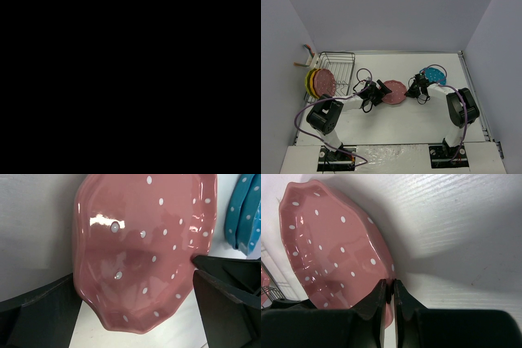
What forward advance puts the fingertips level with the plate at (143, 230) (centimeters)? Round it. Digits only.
4
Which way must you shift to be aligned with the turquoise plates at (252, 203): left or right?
right
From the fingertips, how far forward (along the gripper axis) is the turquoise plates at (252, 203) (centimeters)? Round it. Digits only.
16
